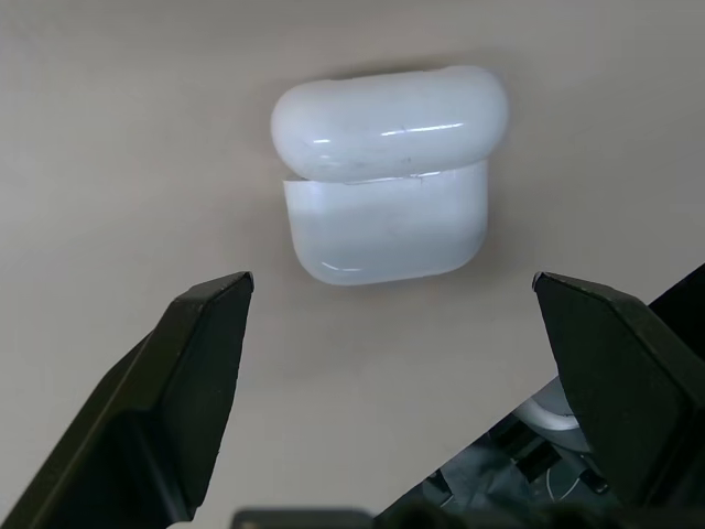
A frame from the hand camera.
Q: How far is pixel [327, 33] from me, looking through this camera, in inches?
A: 4.1 in.
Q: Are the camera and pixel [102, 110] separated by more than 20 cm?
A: Nope.
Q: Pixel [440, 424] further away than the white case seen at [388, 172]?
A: Yep.
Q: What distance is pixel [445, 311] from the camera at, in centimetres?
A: 12.8 cm.
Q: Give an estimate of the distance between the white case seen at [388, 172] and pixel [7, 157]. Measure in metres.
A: 0.094 m.
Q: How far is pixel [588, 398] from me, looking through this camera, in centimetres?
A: 8.0 cm.
